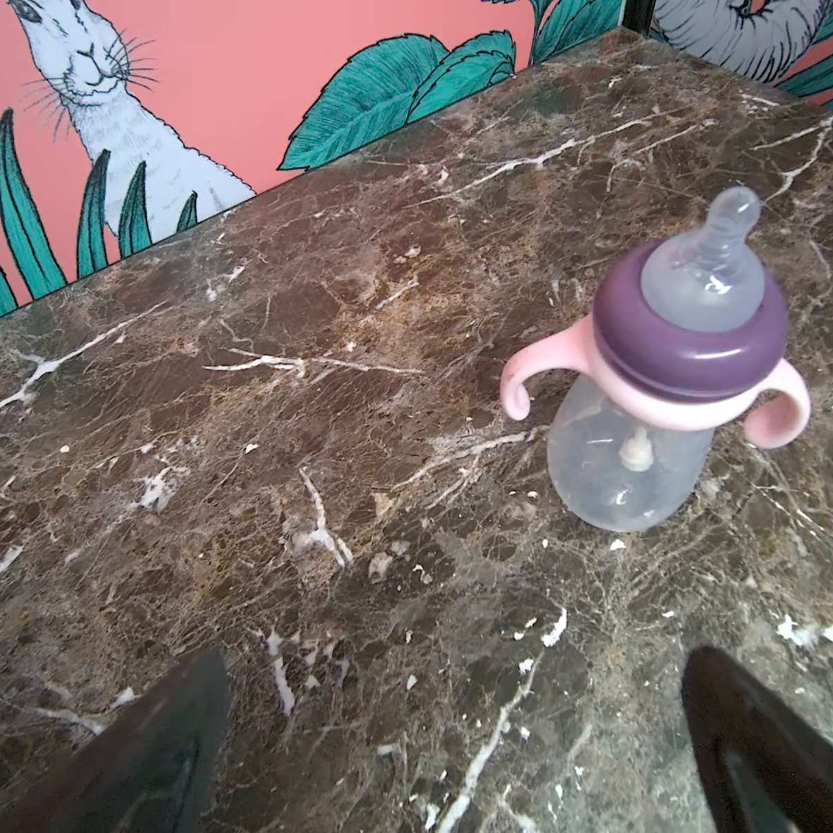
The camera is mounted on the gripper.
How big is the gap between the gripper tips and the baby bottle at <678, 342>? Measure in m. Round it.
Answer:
0.12m
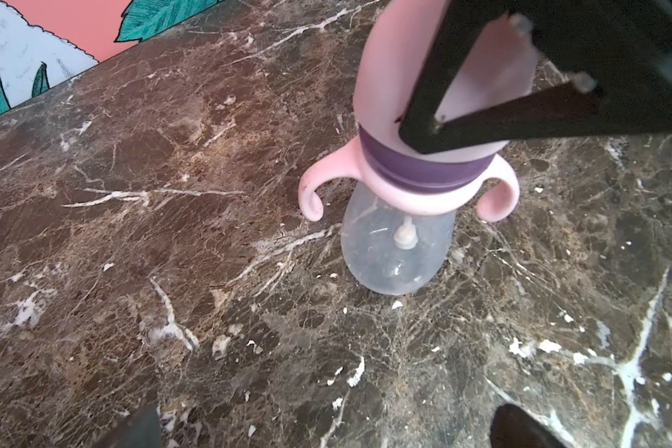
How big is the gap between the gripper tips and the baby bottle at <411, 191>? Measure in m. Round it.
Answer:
0.10m
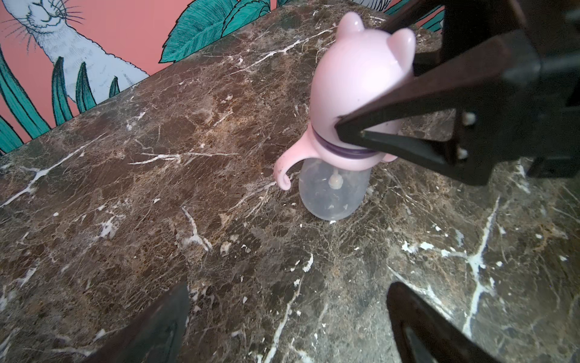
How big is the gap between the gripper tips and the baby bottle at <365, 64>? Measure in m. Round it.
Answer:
0.12m
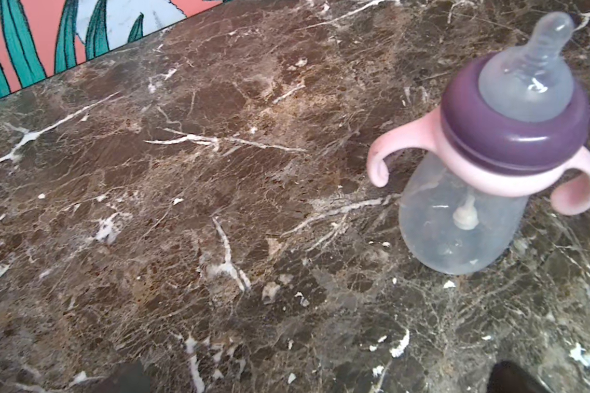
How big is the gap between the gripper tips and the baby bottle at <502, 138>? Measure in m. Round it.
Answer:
0.13m
